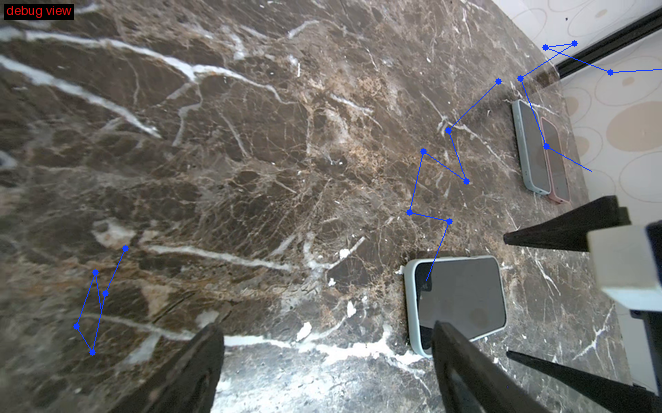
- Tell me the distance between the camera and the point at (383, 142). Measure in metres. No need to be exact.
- approximately 0.23 meters
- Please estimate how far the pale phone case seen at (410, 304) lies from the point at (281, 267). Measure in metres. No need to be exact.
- approximately 0.12 meters
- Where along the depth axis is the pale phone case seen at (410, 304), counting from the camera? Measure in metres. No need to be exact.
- approximately 0.20 meters
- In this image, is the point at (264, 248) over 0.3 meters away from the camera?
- no
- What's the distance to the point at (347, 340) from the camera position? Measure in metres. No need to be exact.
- approximately 0.17 meters
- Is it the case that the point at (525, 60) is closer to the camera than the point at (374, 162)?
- no
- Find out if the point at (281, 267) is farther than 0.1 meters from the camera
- yes
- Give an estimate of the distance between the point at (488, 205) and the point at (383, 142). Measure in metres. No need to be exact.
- approximately 0.18 meters
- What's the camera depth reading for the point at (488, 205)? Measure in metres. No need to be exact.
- approximately 0.30 meters
